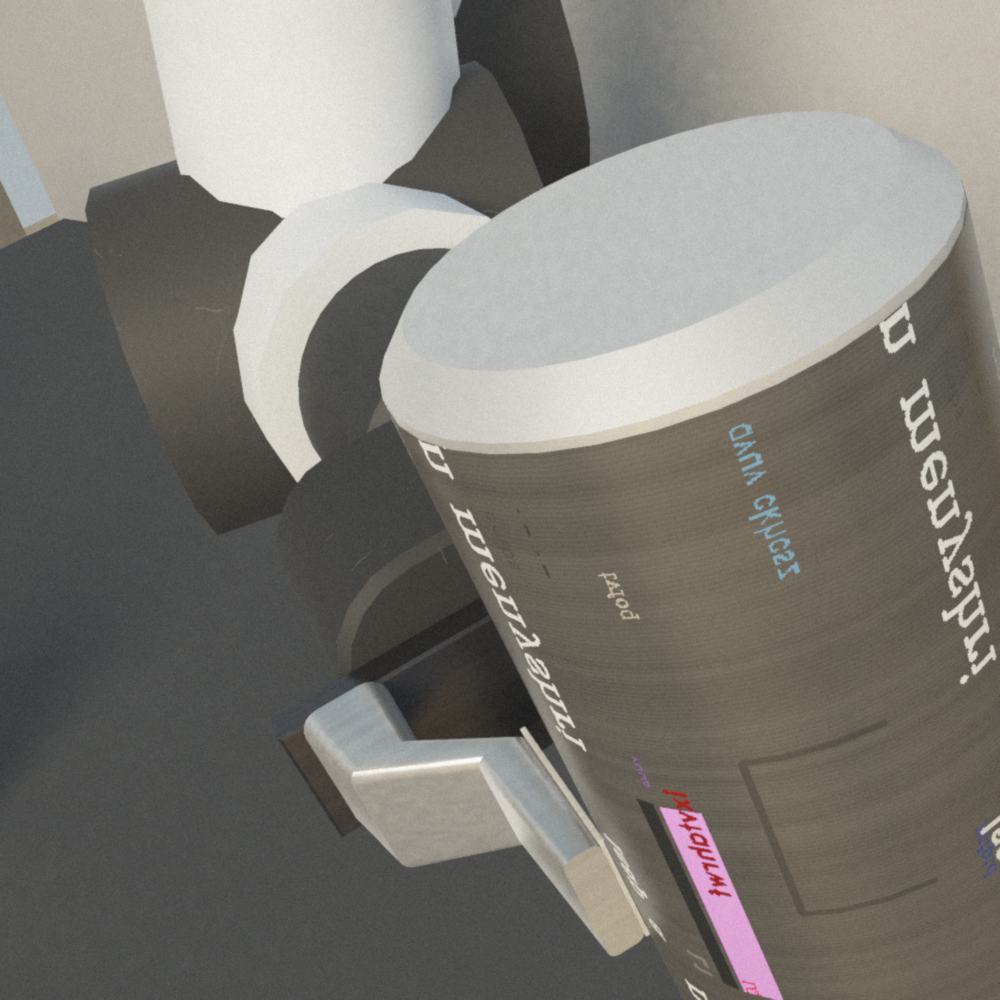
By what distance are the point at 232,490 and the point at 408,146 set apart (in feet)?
0.298

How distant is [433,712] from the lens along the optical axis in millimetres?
178

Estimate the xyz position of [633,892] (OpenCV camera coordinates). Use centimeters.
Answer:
(1.4, 4.2, 13.9)

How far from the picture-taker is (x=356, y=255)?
26.1 cm

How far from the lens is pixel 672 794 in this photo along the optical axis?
0.380 feet

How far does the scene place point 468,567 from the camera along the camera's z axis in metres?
0.118

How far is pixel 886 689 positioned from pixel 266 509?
236 mm

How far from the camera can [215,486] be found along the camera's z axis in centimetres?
30.5

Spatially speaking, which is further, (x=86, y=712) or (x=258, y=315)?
(x=86, y=712)

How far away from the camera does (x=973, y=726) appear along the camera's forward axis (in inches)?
4.39

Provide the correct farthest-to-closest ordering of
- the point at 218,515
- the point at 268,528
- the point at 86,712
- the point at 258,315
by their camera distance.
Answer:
the point at 268,528, the point at 86,712, the point at 218,515, the point at 258,315

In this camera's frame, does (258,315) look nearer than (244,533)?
Yes

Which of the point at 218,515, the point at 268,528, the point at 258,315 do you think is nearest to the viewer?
the point at 258,315

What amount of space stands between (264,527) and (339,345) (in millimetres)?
351

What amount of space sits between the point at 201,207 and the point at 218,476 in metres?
0.062

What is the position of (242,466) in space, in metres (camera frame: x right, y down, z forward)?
(-0.061, -0.008, 0.304)

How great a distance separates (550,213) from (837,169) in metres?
0.029

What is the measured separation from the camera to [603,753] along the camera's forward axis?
11.8 centimetres

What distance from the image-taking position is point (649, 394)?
9.2 cm

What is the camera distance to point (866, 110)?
511mm

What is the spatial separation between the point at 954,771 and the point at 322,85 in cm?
21.9

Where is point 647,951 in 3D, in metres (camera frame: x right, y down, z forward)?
(0.039, 0.119, 0.338)
